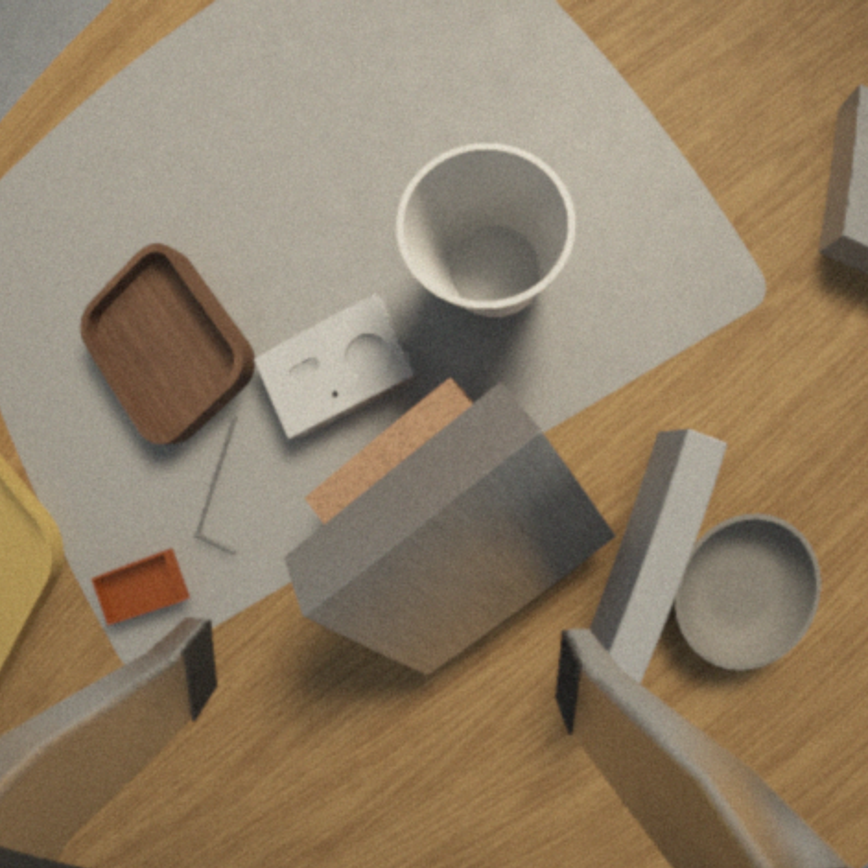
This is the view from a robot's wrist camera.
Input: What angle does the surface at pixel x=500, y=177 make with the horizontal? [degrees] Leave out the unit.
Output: 81
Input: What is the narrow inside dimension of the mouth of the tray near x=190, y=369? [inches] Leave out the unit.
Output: 3.0
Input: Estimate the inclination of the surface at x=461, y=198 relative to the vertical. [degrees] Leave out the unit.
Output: 9
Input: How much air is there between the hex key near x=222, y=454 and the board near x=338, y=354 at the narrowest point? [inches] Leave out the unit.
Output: 1.2
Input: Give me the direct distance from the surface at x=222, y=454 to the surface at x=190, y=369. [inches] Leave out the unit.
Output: 2.3
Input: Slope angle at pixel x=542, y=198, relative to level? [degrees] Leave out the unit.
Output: 81
